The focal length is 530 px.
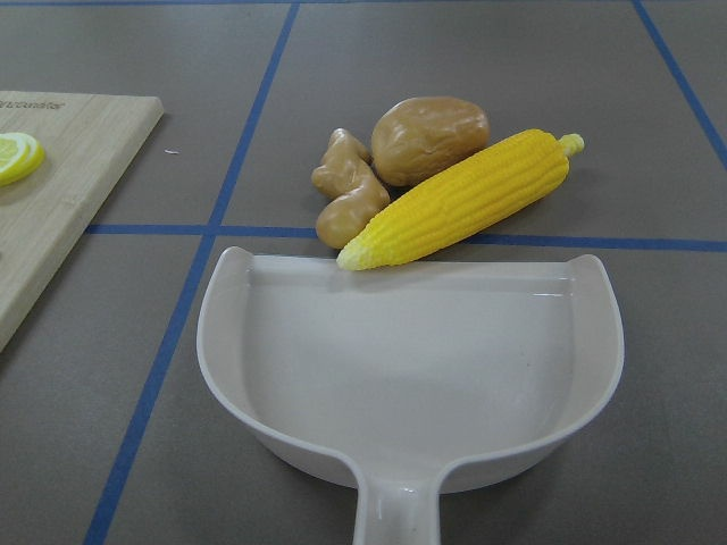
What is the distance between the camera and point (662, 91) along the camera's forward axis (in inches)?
18.89

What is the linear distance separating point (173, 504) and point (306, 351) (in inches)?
4.17

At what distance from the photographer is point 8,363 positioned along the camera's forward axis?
0.323 metres

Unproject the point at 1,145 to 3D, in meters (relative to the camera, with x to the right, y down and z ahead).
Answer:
(-0.284, -0.102, 0.412)

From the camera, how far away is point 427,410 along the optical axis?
0.944 ft

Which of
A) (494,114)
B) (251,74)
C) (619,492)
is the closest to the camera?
(619,492)

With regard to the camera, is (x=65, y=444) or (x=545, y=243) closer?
(x=65, y=444)

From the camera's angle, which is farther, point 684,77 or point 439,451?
point 684,77

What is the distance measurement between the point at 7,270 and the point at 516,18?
545mm

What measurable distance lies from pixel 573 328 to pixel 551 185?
4.28 inches

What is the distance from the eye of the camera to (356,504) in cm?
26.2

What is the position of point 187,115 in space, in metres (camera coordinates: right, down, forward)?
(-0.164, -0.149, 0.492)

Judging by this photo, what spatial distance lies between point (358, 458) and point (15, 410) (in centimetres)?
20.0

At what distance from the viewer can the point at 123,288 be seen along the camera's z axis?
1.175 ft

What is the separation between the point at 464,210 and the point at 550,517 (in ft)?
0.599

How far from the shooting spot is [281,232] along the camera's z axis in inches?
15.21

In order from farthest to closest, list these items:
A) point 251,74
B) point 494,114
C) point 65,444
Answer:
point 251,74 > point 494,114 > point 65,444

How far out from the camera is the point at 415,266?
1.149 ft

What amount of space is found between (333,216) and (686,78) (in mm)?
378

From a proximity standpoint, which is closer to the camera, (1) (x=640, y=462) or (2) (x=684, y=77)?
(1) (x=640, y=462)

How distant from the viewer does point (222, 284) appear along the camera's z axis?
1.089ft

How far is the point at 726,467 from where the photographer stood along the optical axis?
26.2 cm

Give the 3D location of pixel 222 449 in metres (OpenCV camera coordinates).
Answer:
(-0.076, 0.093, 0.282)
